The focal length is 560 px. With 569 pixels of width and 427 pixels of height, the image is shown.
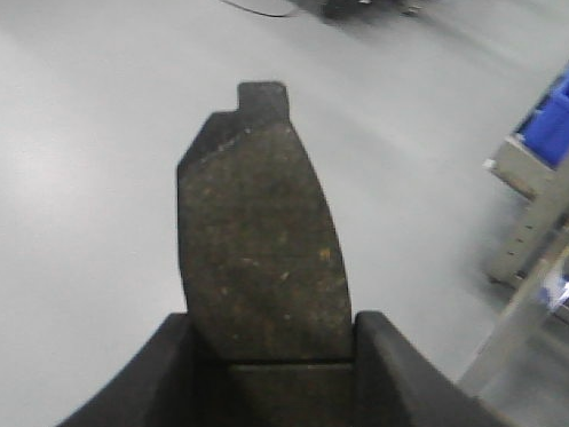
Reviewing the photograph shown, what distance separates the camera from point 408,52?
7.612ft

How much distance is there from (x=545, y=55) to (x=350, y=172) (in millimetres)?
1358

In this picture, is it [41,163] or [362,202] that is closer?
[41,163]

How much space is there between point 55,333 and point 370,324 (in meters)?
1.200

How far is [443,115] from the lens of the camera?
2.050 metres

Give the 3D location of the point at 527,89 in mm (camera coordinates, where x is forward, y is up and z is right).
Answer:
(2291, 496, 971)

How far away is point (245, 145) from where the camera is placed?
0.116 m

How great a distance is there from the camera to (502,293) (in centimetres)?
150.0

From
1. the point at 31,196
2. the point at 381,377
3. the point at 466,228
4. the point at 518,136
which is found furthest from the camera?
the point at 466,228

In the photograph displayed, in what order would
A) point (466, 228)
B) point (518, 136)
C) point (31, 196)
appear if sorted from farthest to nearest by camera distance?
point (466, 228) > point (31, 196) > point (518, 136)

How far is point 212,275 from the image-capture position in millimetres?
113

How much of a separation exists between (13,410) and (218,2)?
175.8 cm

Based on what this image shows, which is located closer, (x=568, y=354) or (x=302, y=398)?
(x=302, y=398)

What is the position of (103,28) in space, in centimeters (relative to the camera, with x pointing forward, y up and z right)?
(201.8, 66.5, -64.9)

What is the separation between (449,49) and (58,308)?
6.227 ft

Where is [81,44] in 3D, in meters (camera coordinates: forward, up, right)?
(1.929, 0.581, -0.695)

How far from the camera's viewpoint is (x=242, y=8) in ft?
7.556

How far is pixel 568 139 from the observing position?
49.20 inches

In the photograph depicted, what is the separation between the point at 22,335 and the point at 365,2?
1.933 metres

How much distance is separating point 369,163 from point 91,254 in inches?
35.04

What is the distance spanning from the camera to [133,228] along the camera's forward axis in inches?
55.77

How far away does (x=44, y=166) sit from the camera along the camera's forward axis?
1.505 m

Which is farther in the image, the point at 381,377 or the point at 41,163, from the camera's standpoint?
the point at 41,163
